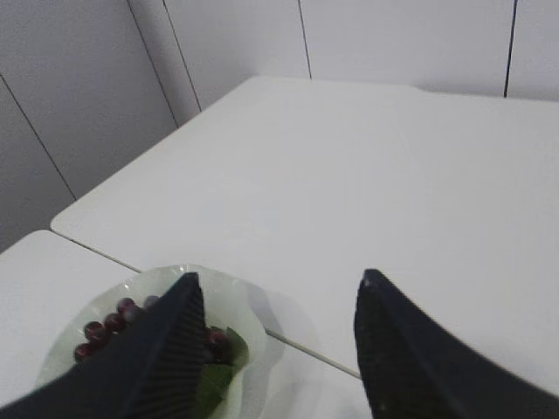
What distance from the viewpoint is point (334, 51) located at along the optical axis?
912 millimetres

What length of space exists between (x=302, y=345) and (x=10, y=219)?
874 mm

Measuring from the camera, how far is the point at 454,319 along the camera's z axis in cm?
42.8

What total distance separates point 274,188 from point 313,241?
0.144m

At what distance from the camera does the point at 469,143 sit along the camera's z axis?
0.659m

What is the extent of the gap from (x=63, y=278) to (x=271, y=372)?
0.347 meters

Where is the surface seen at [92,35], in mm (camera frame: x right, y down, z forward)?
(-473, -395, 1079)

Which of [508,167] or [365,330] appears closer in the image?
[365,330]

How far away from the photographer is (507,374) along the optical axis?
72mm

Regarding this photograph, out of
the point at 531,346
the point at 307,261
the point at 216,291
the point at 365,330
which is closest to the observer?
the point at 365,330

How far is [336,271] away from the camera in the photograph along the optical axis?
1.668 ft

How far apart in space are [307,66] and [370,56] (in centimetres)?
15.7

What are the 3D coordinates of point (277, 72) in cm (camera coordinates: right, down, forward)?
(-1.0, -29.2, 103.3)

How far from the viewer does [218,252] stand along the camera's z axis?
0.578 metres

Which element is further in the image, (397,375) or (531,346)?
(531,346)

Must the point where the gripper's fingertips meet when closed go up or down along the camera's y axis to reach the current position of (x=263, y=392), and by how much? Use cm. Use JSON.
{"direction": "down", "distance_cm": 16.4}

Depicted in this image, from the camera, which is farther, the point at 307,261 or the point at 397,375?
the point at 307,261

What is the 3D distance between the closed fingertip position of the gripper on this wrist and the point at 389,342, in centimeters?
3.9

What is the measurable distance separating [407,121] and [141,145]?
2.700 ft

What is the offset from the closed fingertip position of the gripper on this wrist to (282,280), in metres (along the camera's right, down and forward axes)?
(0.002, 0.080, 0.394)

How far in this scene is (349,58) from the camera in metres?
0.903

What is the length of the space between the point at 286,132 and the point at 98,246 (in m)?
0.381

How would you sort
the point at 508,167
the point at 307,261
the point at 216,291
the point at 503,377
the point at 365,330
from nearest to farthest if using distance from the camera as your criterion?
1. the point at 503,377
2. the point at 365,330
3. the point at 216,291
4. the point at 307,261
5. the point at 508,167

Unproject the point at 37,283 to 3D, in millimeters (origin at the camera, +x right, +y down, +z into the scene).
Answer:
(-342, 126, 606)

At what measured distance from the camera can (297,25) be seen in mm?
925

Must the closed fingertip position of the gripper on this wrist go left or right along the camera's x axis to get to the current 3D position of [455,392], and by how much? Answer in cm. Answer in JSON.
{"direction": "right", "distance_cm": 2.8}

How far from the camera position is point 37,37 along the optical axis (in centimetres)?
97.5
